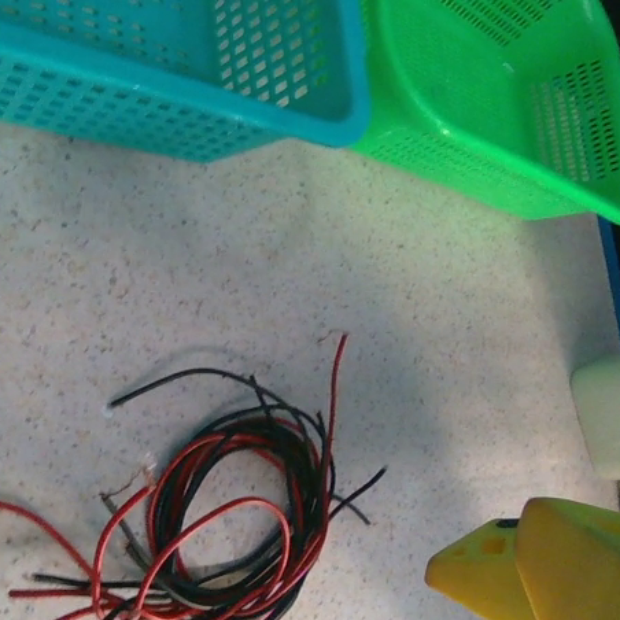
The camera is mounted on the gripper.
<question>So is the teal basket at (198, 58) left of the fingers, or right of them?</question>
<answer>left</answer>
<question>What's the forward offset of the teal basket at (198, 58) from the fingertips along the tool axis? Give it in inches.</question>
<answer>13 in</answer>
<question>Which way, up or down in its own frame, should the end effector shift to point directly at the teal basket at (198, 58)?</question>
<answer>up</answer>
